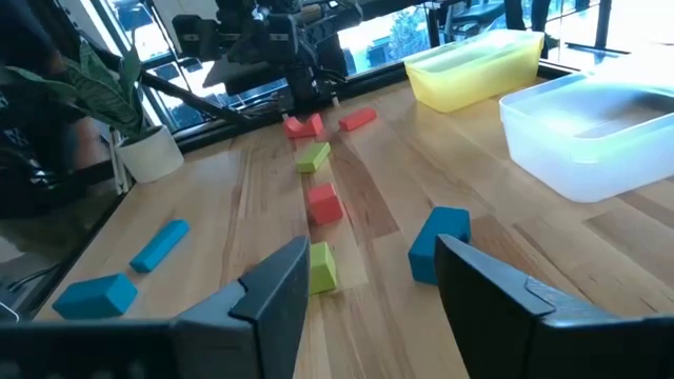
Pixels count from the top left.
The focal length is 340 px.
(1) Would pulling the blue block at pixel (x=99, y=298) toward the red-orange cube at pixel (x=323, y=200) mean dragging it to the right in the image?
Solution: yes
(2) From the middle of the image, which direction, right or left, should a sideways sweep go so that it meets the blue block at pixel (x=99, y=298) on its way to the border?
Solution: left
